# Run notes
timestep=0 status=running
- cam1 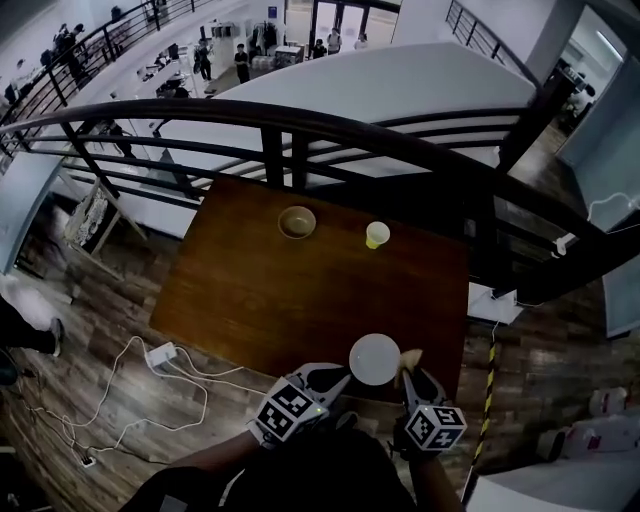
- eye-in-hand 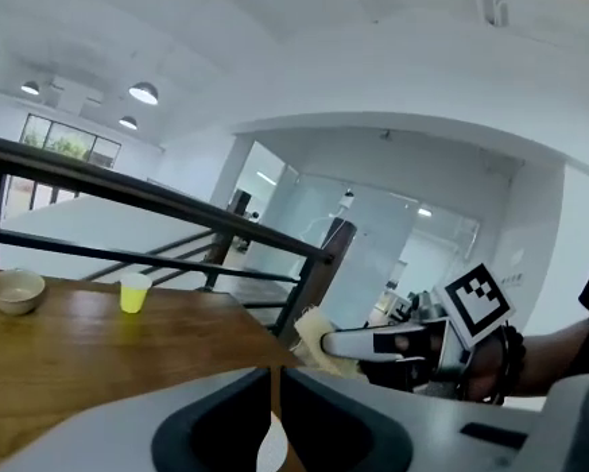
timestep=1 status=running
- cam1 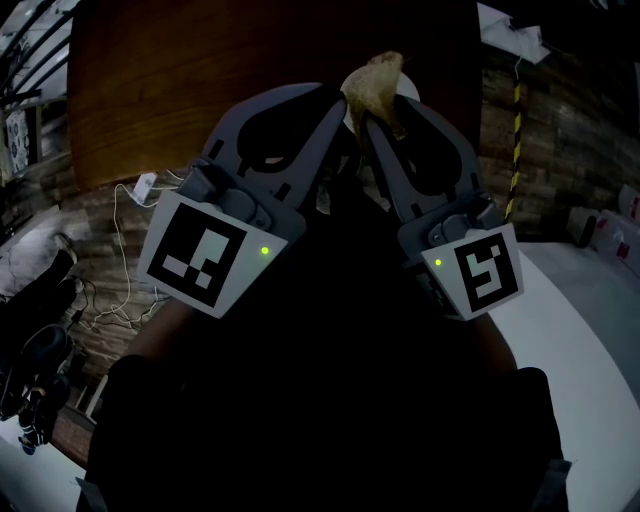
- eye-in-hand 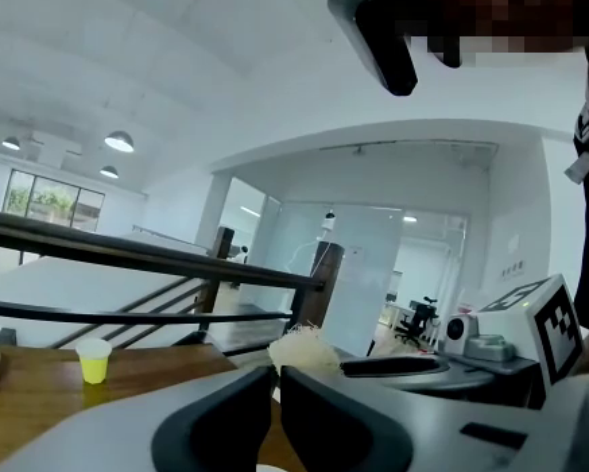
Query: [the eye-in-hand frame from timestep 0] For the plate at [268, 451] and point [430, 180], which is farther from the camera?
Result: point [430, 180]
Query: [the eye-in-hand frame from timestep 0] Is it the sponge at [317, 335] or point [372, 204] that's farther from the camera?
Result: point [372, 204]
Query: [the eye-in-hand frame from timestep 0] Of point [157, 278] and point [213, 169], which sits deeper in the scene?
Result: point [213, 169]
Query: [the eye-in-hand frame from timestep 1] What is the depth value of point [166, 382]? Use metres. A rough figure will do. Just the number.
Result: 0.3
